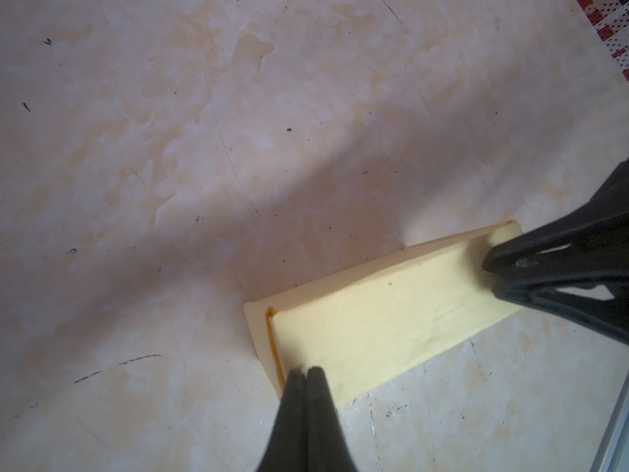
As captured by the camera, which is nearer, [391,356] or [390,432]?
[391,356]

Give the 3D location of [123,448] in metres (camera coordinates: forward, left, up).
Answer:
(0.160, 0.117, -0.122)

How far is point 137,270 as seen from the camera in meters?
0.175

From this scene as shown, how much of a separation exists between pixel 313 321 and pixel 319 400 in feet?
0.100

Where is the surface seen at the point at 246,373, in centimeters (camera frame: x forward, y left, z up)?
(18.9, 4.9, -9.1)

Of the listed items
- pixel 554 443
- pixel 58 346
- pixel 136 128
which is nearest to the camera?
pixel 58 346

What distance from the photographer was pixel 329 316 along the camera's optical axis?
10.7 cm

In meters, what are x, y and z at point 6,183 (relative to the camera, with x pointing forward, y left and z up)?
(0.159, 0.192, 0.030)

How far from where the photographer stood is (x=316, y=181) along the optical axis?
22.9 centimetres

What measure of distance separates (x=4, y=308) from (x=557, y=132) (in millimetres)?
557

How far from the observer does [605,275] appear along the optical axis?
0.354 ft

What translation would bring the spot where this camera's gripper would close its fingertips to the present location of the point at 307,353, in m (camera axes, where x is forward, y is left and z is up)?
(0.008, -0.001, 0.008)

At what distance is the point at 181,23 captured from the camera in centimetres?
21.0

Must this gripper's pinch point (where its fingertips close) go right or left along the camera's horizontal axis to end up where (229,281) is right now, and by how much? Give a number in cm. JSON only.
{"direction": "left", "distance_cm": 5.9}

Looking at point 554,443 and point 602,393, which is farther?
point 602,393

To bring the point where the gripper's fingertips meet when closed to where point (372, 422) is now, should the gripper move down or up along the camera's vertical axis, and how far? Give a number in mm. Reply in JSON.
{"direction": "down", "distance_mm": 88}

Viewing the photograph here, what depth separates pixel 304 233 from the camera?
0.219m

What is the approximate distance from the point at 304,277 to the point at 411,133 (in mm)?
176

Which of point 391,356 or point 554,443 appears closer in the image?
point 391,356

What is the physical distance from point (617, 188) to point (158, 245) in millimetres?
249

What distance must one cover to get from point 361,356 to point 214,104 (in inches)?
7.96

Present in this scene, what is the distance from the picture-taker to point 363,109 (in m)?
0.256

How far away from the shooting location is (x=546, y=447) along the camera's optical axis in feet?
0.878

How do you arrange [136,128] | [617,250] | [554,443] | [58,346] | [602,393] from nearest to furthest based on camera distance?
[617,250], [58,346], [136,128], [554,443], [602,393]

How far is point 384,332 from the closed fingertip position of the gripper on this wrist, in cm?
4.1

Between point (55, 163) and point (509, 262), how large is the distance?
274 mm

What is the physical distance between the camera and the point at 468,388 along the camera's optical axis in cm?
24.9
